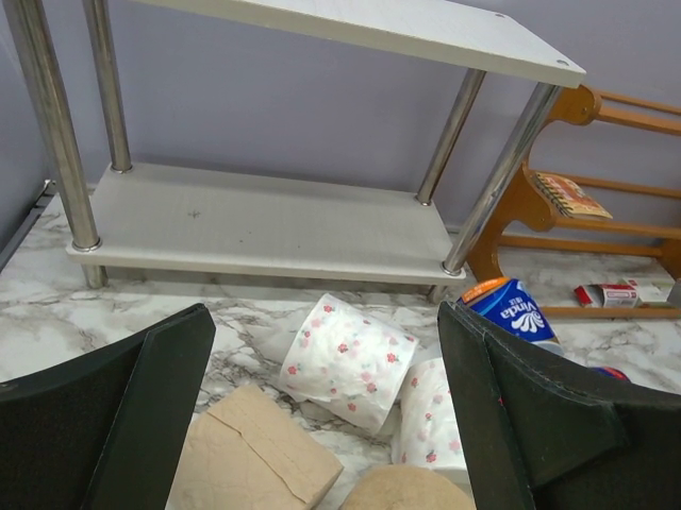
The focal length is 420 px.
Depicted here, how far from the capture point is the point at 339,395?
0.41 m

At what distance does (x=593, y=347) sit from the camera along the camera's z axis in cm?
62.4

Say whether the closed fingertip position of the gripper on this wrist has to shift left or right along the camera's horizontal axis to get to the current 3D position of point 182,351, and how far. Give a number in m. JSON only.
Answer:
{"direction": "left", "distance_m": 0.040}

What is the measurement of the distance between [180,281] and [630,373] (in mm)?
651

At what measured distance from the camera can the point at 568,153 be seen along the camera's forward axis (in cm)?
68.7

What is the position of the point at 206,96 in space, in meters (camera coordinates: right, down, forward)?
(-0.193, -0.231, 0.582)

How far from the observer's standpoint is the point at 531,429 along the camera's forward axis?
0.259ft

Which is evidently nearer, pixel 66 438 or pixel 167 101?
pixel 66 438

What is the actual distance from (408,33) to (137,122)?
42.9 cm

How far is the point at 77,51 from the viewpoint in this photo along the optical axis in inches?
20.95

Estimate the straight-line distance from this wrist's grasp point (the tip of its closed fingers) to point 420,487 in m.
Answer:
0.24

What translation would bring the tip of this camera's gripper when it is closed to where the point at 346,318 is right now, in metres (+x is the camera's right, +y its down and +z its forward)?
(0.009, 0.041, 0.282)

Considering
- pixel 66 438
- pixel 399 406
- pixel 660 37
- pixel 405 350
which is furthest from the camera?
pixel 660 37

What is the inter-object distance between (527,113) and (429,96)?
21.1 centimetres

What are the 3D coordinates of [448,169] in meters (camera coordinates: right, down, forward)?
(0.176, -0.154, 0.704)

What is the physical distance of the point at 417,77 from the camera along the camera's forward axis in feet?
1.93

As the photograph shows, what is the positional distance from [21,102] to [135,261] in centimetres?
29.7

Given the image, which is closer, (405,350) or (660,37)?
(405,350)

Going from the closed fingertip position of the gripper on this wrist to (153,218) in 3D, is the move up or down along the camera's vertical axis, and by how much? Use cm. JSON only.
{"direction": "up", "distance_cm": 7.3}

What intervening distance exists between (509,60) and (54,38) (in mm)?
544

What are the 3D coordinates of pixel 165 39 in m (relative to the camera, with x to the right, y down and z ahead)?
(-0.229, -0.283, 0.528)

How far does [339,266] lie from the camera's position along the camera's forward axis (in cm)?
54.0

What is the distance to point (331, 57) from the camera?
0.56m

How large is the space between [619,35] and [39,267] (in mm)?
825

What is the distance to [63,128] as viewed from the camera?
1.239 ft

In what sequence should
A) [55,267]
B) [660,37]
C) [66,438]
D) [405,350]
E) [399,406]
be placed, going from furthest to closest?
[660,37] > [55,267] > [399,406] > [405,350] > [66,438]

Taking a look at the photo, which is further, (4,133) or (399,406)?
(4,133)
